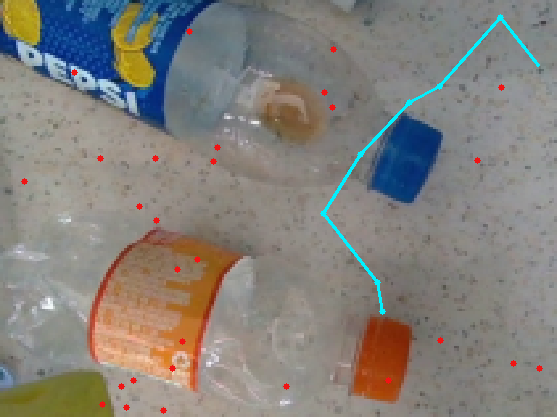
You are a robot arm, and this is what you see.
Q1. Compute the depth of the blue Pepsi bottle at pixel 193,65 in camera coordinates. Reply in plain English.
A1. It's 169 millimeters away.

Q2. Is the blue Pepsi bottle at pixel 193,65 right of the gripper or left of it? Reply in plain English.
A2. Left.

